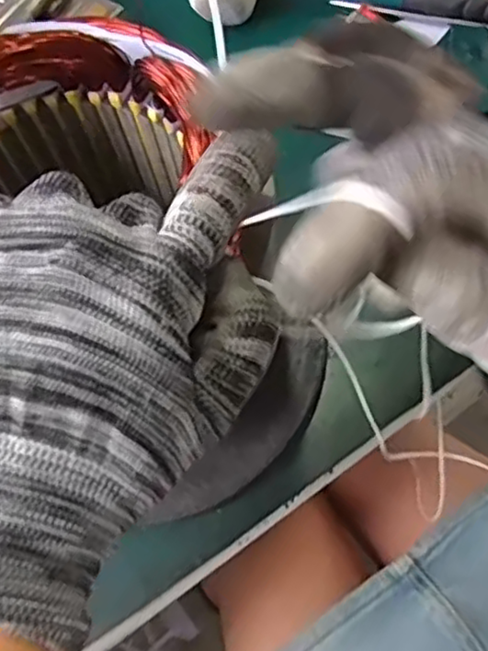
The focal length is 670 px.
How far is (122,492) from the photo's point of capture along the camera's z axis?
0.623 ft

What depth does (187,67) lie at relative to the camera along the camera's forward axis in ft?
0.771

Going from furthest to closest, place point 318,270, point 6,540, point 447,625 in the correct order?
point 447,625 > point 6,540 > point 318,270

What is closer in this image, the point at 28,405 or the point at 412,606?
the point at 28,405

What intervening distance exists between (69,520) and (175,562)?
0.180m

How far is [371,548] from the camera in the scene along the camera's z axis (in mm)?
580

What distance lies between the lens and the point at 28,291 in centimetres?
17.8

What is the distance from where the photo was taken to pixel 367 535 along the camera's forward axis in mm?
583

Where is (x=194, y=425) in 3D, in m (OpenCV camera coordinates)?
(-0.014, 0.027, 0.191)

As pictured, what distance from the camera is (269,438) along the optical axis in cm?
34.6

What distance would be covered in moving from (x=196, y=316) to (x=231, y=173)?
0.043m

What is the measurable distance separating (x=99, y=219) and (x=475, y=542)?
0.414m

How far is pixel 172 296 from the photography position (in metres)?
0.181

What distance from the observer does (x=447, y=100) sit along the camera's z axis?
0.162 metres

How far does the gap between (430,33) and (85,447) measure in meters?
0.397

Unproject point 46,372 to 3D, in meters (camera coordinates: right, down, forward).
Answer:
(-0.051, 0.011, 0.177)

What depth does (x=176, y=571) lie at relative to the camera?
349mm

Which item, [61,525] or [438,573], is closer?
[61,525]

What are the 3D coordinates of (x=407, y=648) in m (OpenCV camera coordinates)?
(0.106, 0.206, 0.456)

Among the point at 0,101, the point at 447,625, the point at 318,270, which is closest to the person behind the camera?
the point at 318,270

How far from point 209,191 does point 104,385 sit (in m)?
0.061

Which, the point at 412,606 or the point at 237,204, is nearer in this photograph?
the point at 237,204

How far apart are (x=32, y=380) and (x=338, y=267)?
3.44 inches
